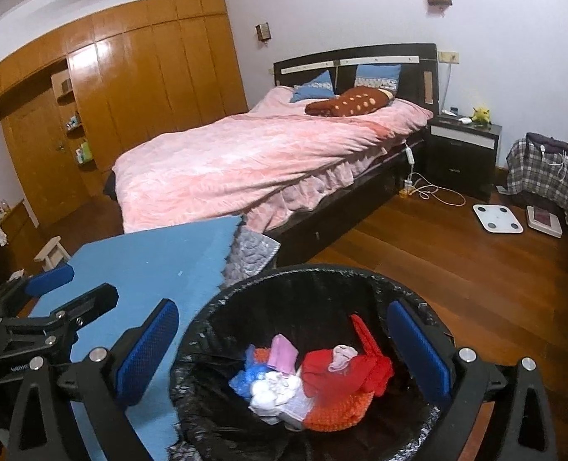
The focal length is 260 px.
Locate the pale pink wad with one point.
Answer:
(343, 355)

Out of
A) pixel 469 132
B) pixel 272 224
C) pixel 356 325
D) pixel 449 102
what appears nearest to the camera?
pixel 356 325

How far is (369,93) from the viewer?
1.521 meters

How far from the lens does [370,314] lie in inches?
14.61

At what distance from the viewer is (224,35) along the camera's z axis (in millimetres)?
2790

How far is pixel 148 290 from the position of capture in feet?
1.439

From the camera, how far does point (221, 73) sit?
3051 mm

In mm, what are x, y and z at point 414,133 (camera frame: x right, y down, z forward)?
(861, -647, 1450)

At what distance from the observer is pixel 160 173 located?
2.980ft

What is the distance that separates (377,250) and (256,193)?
64.2 cm

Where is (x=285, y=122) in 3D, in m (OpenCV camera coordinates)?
(0.008, -0.678, 1.502)

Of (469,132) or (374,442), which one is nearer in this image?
(374,442)

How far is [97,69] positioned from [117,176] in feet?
6.985

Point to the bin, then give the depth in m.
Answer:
(208,316), 0.329 m

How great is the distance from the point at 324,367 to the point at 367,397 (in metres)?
0.094

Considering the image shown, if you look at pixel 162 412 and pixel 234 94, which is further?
pixel 234 94

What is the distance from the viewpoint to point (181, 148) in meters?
1.390

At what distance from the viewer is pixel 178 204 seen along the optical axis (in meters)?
0.803

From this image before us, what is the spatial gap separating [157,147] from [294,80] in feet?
5.591
